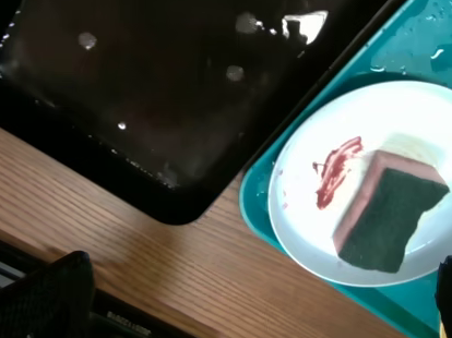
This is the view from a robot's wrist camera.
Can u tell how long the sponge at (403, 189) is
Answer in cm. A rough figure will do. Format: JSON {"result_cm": 10}
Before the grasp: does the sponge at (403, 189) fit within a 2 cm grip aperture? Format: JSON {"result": false}
